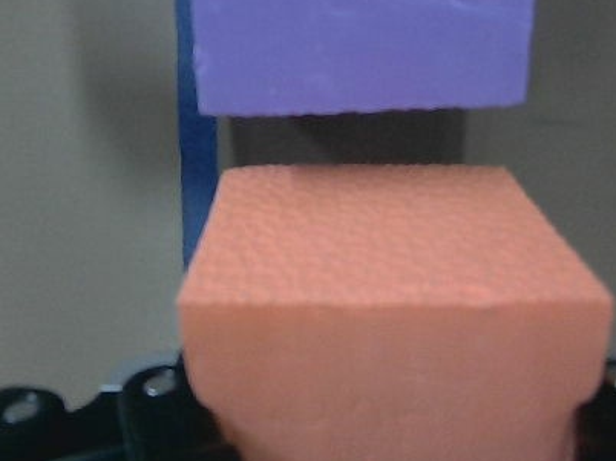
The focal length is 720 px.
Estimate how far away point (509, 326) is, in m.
0.098
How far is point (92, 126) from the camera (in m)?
0.186
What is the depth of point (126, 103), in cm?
18.5
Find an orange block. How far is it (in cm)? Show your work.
Location: (396, 331)
Edge pixels: (183, 336), (607, 336)
Apparent size = 607 - 183 = 424 px
Real size: about 5.8 cm
Distance from the camera = focal length * real size / apparent size = 720 * 5.8 / 424 = 9.8 cm
